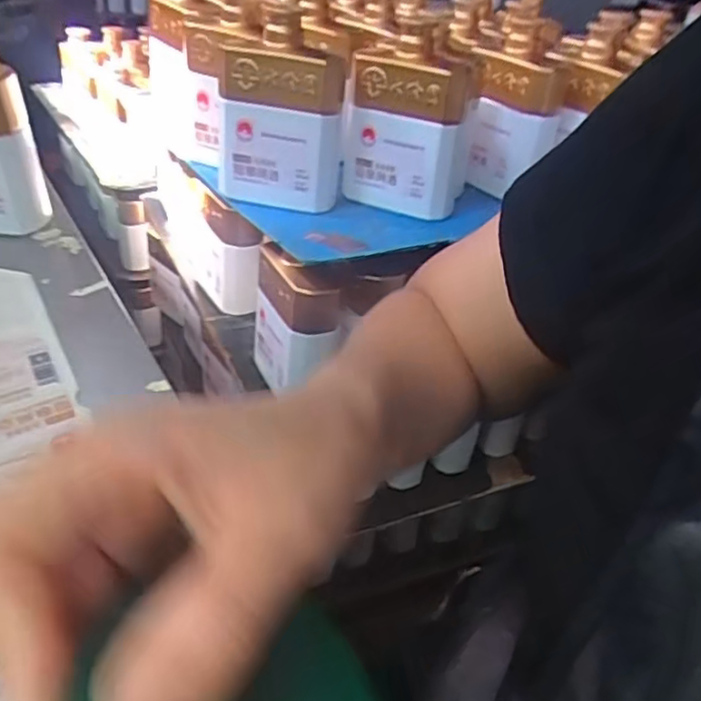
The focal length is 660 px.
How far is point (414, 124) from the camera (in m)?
0.579
